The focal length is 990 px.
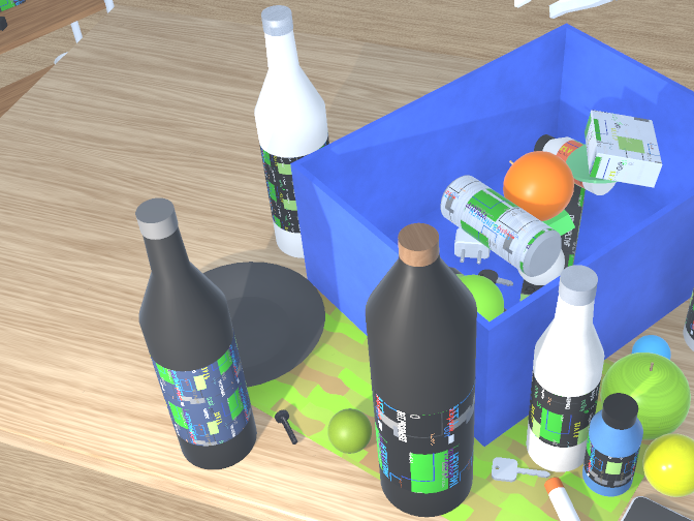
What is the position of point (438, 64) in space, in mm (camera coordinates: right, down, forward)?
(133, -284, 1428)

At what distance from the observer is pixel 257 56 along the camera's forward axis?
1.477 meters

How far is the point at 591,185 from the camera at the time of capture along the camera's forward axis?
3.664 feet

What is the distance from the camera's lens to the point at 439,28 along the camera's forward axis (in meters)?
2.833

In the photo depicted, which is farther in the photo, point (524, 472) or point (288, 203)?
point (288, 203)

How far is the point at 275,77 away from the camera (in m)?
1.012

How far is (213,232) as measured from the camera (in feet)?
3.950

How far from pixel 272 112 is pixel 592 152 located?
0.338m

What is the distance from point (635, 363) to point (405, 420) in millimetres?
252

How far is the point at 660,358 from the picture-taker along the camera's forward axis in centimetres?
92.1

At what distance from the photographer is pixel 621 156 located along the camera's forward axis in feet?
3.295

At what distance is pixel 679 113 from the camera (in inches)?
42.38

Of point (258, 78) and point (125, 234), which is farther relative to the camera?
point (258, 78)

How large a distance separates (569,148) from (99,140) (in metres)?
0.633

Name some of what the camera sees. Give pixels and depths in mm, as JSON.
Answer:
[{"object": "can", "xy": [501, 225], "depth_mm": 987}, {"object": "bottle", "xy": [422, 377], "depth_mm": 761}, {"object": "box", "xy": [622, 149], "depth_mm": 1016}]

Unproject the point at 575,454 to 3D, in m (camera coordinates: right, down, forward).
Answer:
(0.212, 0.180, 0.908)

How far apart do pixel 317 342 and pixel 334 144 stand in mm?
209

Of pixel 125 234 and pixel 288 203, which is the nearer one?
pixel 288 203
